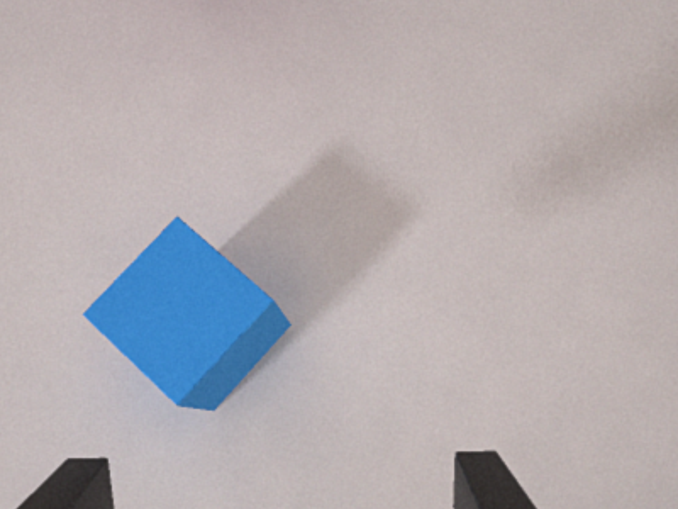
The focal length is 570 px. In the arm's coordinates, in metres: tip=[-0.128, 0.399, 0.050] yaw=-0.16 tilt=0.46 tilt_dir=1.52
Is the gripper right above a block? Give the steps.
Block: pixel (188, 318)
Spot straight below the gripper: (320, 460)
Offset right in the picture ≈ -0.034 m
Offset up in the picture ≈ 0.042 m
Picture right, in the arm's axes = (cos(yaw), sin(yaw)) = (cos(-0.16), sin(-0.16)) = (0.987, -0.159)
Picture up, in the arm's axes = (-sin(yaw), cos(yaw)) = (0.159, 0.987)
Move = offset right × picture right + offset up × picture up = -0.034 × (0.987, -0.159) + 0.042 × (0.159, 0.987) = (-0.027, 0.047) m
Target = tip + move = (-0.128, 0.399) + (-0.027, 0.047) = (-0.155, 0.446) m
Distance to move = √((-0.027)² + 0.047²) = 0.054 m
Lined up (within 0.02 m)? 0.054 ≥ 0.02, so no
